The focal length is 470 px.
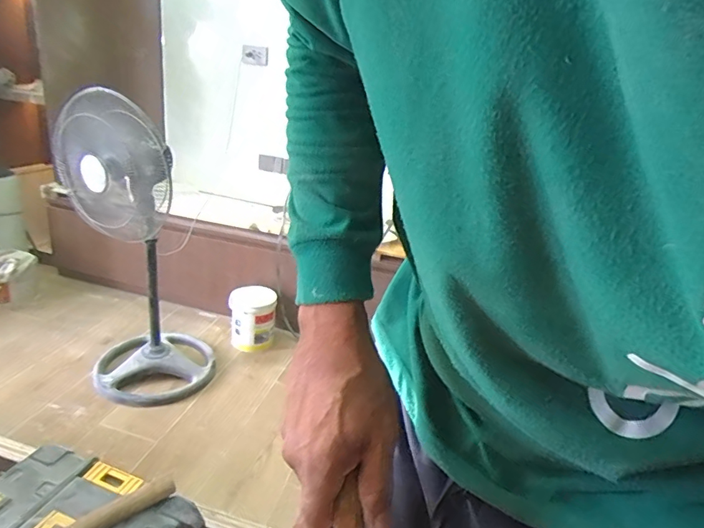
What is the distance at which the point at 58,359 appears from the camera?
1.706 metres

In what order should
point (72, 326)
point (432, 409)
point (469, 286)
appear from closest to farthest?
point (469, 286), point (432, 409), point (72, 326)

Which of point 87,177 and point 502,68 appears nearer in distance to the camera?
point 502,68

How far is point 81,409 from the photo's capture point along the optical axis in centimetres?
151.8

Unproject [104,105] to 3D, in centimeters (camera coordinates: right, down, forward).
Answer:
(-73.9, -47.2, 138.1)

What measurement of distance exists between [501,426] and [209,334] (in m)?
1.860

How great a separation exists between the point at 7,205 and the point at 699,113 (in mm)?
2646

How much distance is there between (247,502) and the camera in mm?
1279

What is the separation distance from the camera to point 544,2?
0.517 feet

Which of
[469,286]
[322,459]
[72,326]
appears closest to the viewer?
[469,286]

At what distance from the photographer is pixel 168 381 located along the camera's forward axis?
64.11 inches

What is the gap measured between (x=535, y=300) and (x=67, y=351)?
1.944m

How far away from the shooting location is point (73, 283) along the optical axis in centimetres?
224.5

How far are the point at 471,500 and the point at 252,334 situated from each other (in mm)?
1513

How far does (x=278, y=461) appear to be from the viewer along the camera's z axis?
1392 mm

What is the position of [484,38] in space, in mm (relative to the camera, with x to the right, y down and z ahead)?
(47, -80, 170)

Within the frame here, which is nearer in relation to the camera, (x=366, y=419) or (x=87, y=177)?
(x=366, y=419)

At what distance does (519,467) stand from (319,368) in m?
0.193

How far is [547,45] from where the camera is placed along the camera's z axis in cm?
16.1

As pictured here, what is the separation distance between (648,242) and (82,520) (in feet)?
2.339

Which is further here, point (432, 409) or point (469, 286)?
point (432, 409)

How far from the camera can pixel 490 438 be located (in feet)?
1.362

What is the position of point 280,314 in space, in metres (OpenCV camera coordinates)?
(-0.299, 0.210, 1.962)
